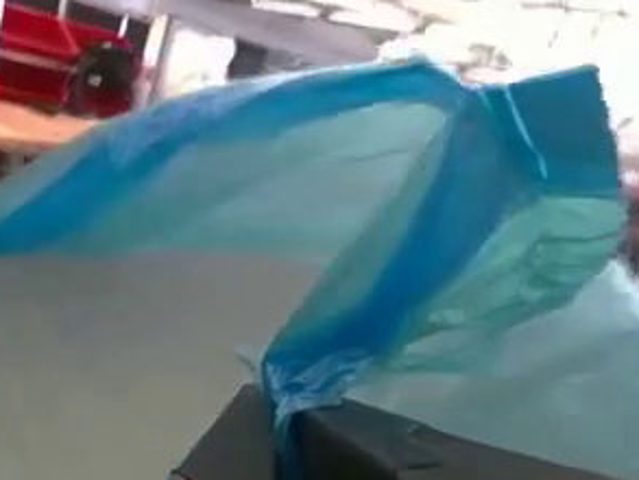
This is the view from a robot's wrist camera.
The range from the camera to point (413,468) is 2.5 in.
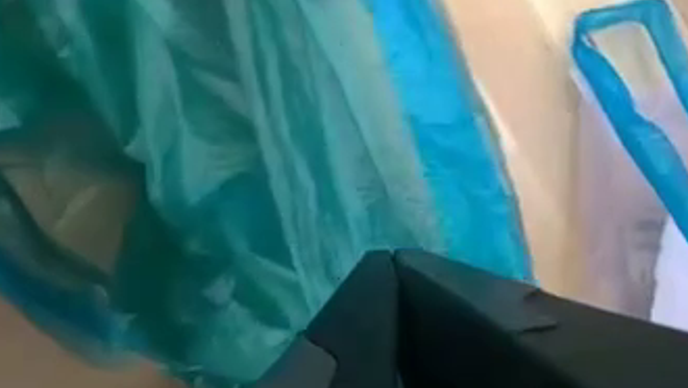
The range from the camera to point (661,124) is 12.3 in.
